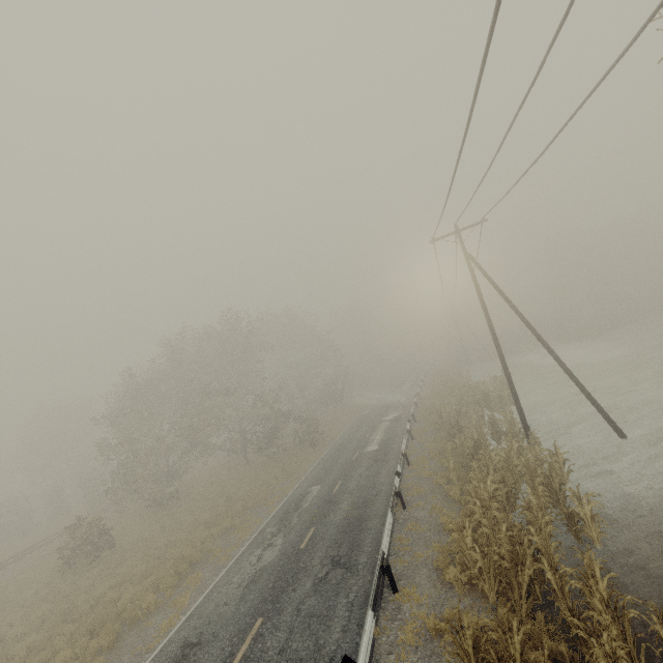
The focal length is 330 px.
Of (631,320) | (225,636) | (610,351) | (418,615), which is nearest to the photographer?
(418,615)

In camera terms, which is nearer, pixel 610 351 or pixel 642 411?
pixel 642 411

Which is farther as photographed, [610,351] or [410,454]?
[610,351]

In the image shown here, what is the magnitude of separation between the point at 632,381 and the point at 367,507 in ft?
70.3

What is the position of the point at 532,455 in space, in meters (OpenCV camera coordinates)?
(8.73, 5.37, 14.37)

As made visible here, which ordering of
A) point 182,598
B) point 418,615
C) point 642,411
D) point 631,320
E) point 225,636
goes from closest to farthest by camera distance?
point 418,615 → point 225,636 → point 182,598 → point 642,411 → point 631,320

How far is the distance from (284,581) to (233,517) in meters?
9.67

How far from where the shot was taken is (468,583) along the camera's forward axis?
962cm

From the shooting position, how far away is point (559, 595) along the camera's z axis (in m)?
7.71

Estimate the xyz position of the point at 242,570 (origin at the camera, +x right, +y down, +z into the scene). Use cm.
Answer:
(-370, 998, 1385)

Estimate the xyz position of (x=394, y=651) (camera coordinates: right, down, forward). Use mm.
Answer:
(1561, 7961, 8258)

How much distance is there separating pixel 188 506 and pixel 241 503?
670 centimetres

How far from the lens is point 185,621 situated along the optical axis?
11.8 m

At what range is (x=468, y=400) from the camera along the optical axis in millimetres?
29188

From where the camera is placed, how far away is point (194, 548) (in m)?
17.7

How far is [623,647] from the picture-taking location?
6.06 meters

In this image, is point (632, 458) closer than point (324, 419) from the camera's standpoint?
Yes

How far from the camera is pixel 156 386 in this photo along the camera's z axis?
90.9ft

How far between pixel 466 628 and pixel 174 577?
13588mm
